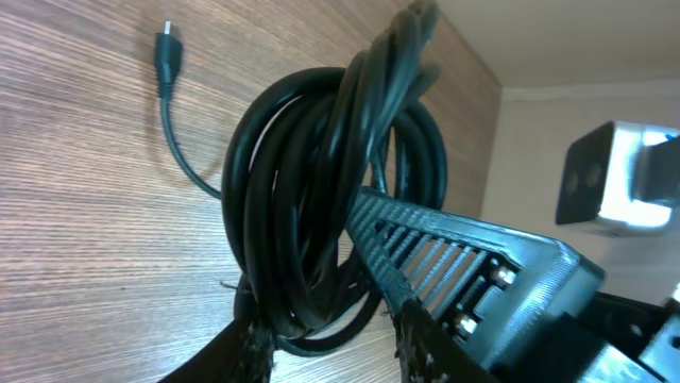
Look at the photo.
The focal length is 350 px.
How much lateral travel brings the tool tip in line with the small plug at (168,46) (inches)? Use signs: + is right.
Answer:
-4.8
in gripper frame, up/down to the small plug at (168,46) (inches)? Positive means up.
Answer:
+2.3
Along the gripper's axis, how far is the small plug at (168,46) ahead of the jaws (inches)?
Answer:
7.6
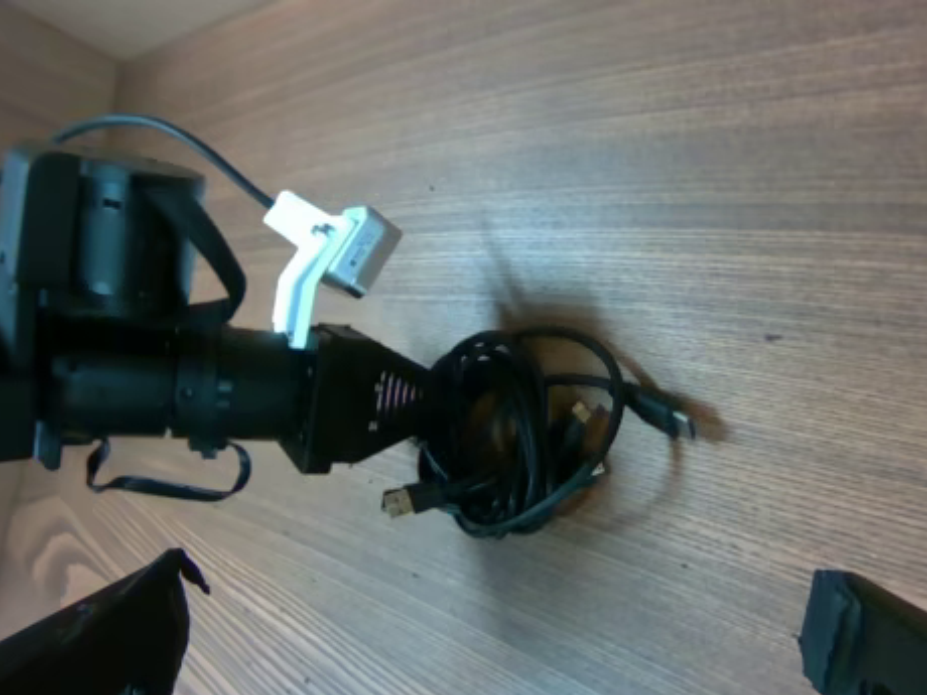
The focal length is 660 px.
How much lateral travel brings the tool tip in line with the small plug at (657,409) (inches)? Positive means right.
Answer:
+2.9
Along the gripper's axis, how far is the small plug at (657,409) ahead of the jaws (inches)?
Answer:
8.2
